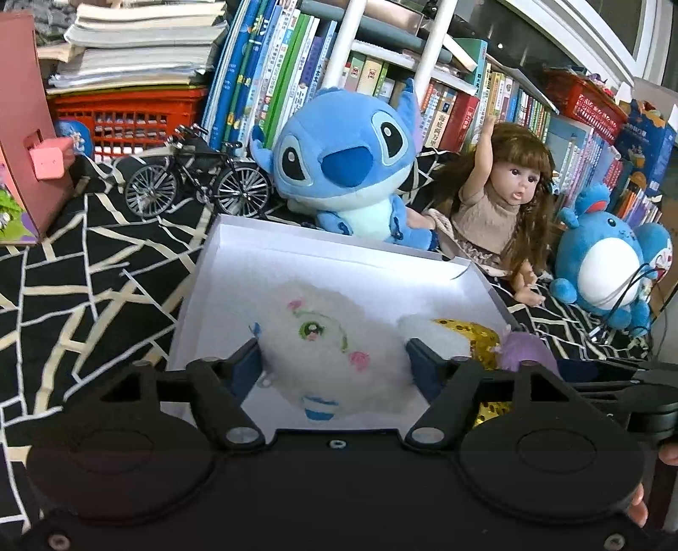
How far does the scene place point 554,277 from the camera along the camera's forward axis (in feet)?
1.607

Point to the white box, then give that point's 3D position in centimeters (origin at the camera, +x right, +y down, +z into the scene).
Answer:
(297, 254), at (-4.0, -1.3, 31.8)

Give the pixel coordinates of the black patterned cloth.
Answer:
(85, 276)

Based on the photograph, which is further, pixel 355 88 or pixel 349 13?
pixel 355 88

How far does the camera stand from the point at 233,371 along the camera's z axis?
0.331ft

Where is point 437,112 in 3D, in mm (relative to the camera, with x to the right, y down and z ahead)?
(149, -231, 415)

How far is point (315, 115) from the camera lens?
0.272 meters

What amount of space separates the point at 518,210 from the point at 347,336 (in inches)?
14.84

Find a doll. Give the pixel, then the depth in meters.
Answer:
(504, 199), 0.376 meters

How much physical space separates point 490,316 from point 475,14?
69.7cm

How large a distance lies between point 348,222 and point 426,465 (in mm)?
299

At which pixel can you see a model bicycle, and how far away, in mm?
(199,178), 330 mm

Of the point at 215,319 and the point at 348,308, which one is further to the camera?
the point at 215,319

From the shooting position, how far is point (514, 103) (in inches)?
17.57

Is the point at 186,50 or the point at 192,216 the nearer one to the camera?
the point at 186,50

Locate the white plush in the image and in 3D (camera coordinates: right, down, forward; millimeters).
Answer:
(331, 352), at (-2, 35, 129)

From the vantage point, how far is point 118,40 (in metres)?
0.212

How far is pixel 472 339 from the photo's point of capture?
0.769 ft

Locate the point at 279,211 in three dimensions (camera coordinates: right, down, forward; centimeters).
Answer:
(-7.2, -7.1, 39.1)

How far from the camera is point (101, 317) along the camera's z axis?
0.186 metres

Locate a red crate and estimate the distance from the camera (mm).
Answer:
[127,115], 281 mm

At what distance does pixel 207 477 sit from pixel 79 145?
0.428 meters

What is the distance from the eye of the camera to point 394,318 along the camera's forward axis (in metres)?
0.287
